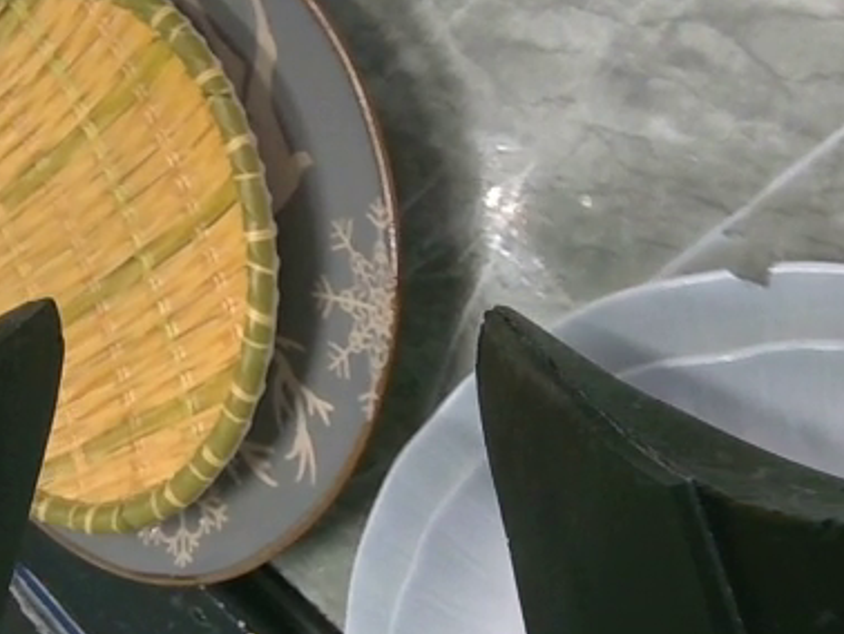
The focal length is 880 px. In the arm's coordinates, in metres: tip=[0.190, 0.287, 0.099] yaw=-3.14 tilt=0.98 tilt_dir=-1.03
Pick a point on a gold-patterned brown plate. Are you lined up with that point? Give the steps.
Gold-patterned brown plate: at (264, 25)
Spot straight below the gripper: (494, 267)
Offset right in the picture ≈ -0.058 m
Offset up in the picture ≈ 0.062 m
Picture right, in the arm's axes = (cos(yaw), sin(yaw)) = (cos(-3.14), sin(-3.14)) = (-1.000, -0.002)
Picture up, in the arm's axes = (-sin(yaw), cos(yaw)) = (0.002, -1.000)
Move = offset right × picture right + offset up × picture up = -0.058 × (-1.000, -0.002) + 0.062 × (0.002, -1.000) = (0.058, -0.062) m
Goal = tip + move = (0.190, 0.287) + (0.058, -0.062) = (0.248, 0.225) m
Length of the move = √(0.058² + (-0.062)²) = 0.085 m
Lined up (within 0.02 m)? 0.085 ≥ 0.02, so no
